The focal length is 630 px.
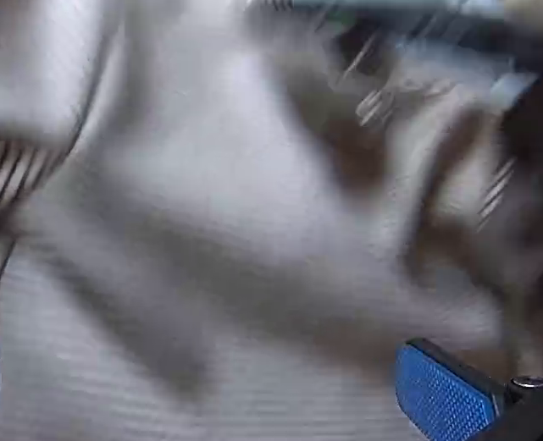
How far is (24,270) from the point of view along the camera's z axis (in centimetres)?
18.0

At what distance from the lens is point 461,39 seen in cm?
19.3

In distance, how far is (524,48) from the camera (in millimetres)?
183

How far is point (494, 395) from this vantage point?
4.05 inches

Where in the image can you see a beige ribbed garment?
(176, 173)
